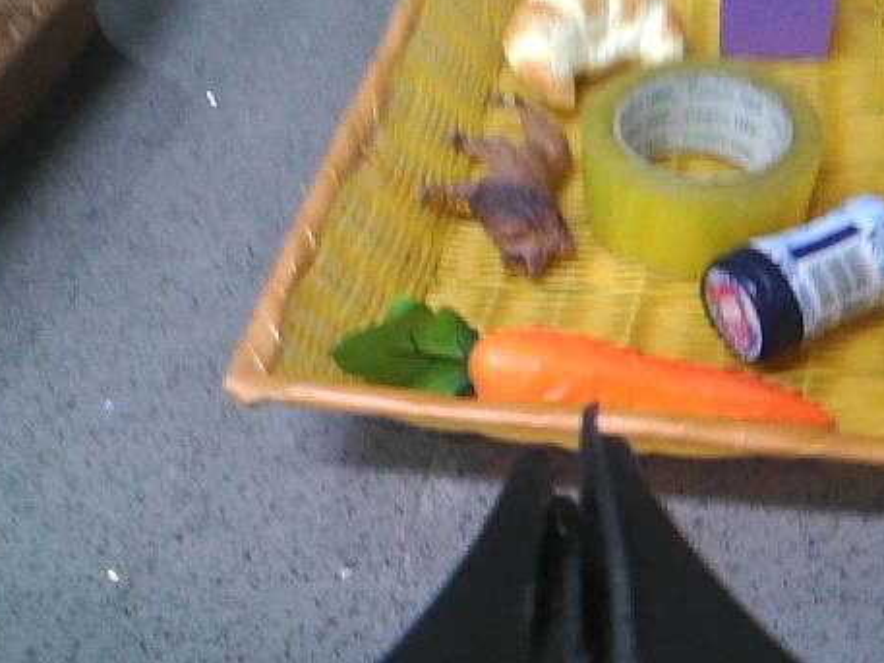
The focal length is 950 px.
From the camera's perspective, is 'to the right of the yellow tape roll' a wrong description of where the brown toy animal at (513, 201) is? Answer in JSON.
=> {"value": "yes"}
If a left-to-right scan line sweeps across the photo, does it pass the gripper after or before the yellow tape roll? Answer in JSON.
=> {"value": "before"}
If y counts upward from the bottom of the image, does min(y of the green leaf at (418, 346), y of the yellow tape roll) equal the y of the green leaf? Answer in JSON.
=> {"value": "yes"}
